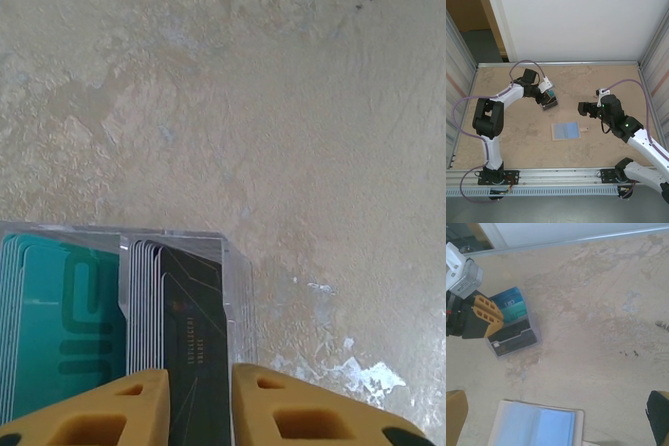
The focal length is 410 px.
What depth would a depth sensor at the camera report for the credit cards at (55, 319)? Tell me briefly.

Its depth is about 114mm.

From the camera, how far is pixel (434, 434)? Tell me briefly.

174mm from the camera.

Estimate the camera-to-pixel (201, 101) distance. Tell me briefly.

203mm, roughly.

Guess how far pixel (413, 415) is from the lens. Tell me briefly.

It's roughly 175mm from the lens.

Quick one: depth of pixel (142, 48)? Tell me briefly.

About 207mm from the camera.

